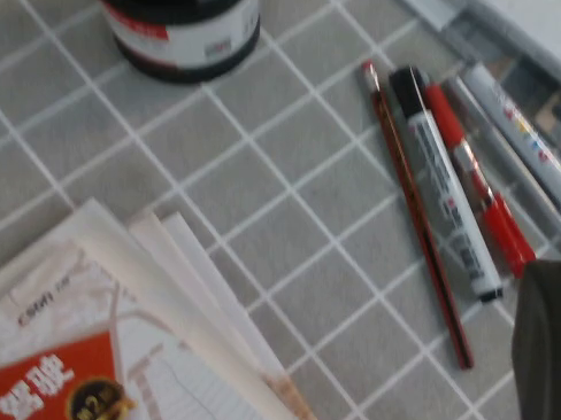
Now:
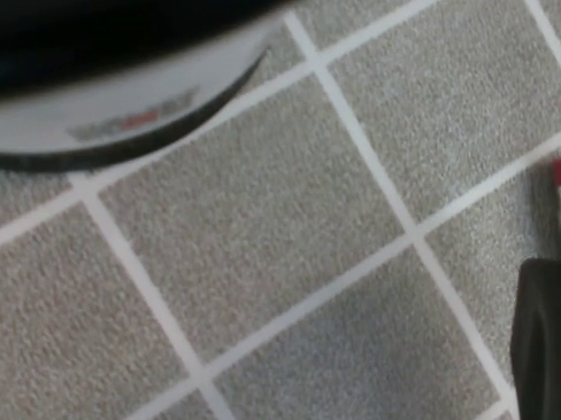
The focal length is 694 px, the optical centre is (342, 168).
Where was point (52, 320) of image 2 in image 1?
[202, 129]
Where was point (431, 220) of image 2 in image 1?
[320, 89]
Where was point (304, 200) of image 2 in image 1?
[275, 87]
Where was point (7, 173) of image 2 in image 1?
[184, 89]
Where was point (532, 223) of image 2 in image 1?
[357, 86]
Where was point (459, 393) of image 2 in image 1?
[337, 143]
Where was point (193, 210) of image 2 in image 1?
[240, 94]
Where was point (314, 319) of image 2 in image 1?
[283, 124]
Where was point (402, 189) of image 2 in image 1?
[308, 80]
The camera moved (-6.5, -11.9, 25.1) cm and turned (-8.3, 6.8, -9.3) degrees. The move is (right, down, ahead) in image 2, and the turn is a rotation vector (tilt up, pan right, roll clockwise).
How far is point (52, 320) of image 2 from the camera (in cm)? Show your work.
Match in image 1: (202, 129)
Lens distortion: small
With the camera's turn undone = (202, 129) rotated by (8.3, -6.8, 9.3) degrees = (127, -6)
Shift in y = -6 − 320 = -326 px
Pixels from centre = -6 − 168 = -174 px
Depth = (focal length × move down − pixels from centre × move ahead) ÷ shift = (694 × (-11.9) − (-174) × 25.1) ÷ (-326) = (-8258.6 − (-4367.4)) ÷ (-326) = -3891.2 ÷ (-326) = 11.9 cm
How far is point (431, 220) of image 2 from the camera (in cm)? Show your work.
Match in image 1: (320, 89)
Lens distortion: small
With the camera's turn undone = (320, 89) rotated by (8.3, -6.8, 9.3) degrees = (257, -26)
Shift in y = -26 − 220 = -246 px
Pixels from centre = -26 − 168 = -194 px
Depth = (focal length × move down − pixels from centre × move ahead) ÷ shift = (694 × (-11.9) − (-194) × 25.1) ÷ (-246) = (-8258.6 − (-4869.4)) ÷ (-246) = -3389.2 ÷ (-246) = 13.8 cm
